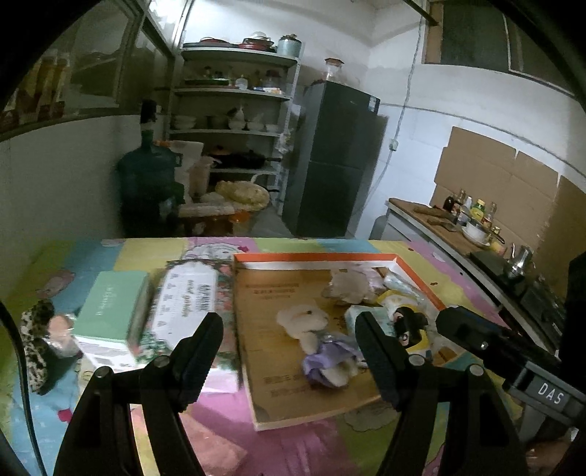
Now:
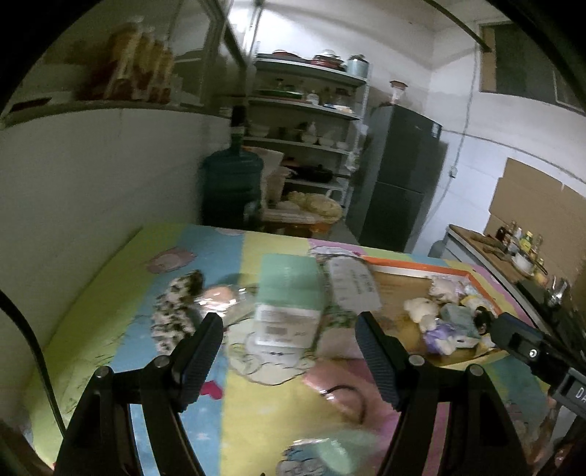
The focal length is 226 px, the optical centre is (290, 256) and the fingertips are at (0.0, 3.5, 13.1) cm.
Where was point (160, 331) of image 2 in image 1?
[28, 362]
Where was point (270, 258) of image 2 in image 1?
[103, 277]
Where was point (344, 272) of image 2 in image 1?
[178, 285]
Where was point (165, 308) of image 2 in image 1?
[25, 340]
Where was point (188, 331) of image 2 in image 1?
[39, 362]
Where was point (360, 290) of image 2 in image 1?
[188, 309]
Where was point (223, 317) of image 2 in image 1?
[64, 347]
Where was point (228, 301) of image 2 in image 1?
[64, 331]
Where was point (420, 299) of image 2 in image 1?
[301, 308]
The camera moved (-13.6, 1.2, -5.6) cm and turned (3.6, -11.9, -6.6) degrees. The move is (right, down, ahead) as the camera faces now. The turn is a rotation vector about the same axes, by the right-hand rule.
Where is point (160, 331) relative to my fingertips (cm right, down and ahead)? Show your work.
In image 1: (28, 362)
Lens distortion: too large to triangulate
Depth ~ 18.7 cm
Right of the camera ~ -12.8 cm
Down from the camera ~ 7.5 cm
From the fingertips = (right, down, depth) - fingertips = (-12.8, 7.5, 18.7) - (0.0, 3.5, 13.1) = (-12.8, 4.0, 5.6) cm
Between the fingers? no
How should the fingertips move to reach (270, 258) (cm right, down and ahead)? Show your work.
In image 1: (103, 277)
Lens distortion: too large to triangulate
Depth ~ 26.6 cm
Right of the camera = (x - centre x) * depth / focal length = (270 - 290) * 26.6 / 226 = -2.4 cm
Down from the camera = (y - centre y) * depth / focal length = (258 - 256) * 26.6 / 226 = 0.2 cm
From the fingertips = (right, down, depth) - fingertips = (-2.4, 0.2, 26.6) - (0.0, 3.5, 13.1) = (-2.4, -3.3, 13.5) cm
Between the fingers? no
